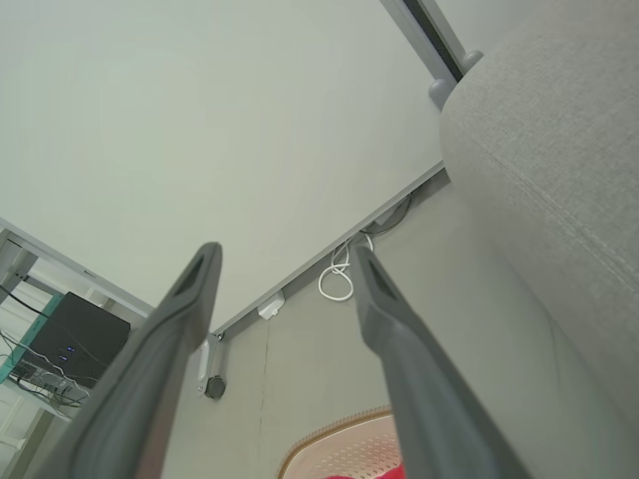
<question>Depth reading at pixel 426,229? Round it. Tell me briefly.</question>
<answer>80 centimetres from the camera.</answer>
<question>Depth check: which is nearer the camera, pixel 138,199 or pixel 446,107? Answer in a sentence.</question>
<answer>I'd say pixel 446,107.</answer>
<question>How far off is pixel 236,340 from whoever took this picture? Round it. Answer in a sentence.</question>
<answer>That's 109 centimetres.</answer>
